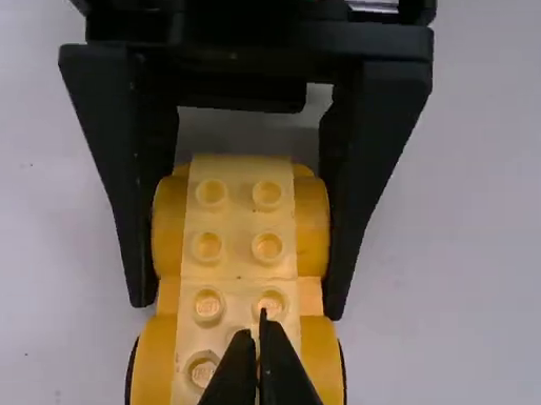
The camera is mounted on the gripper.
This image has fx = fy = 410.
**Question:** Is point (529, 355) at less than 9 cm from the camera?
[A] Yes
[B] No
**Answer:** B

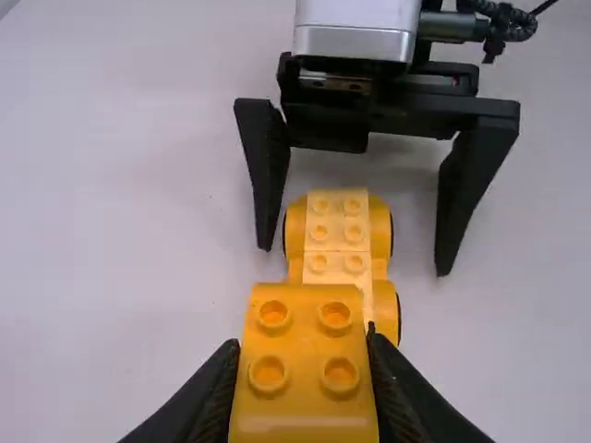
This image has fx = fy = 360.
**Question:** Is point (440, 421) at less than 9 cm from the camera?
[A] Yes
[B] No
**Answer:** A

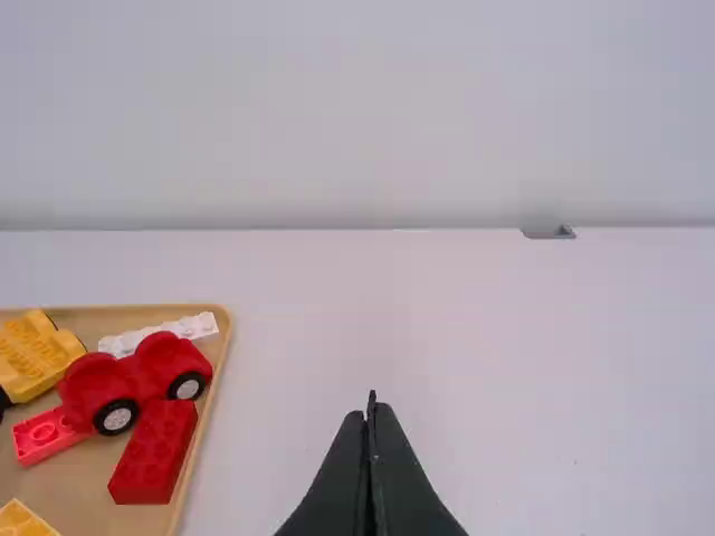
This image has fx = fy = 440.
**Question:** Is point (384, 399) at less than 51 cm from the camera?
[A] No
[B] Yes
**Answer:** B

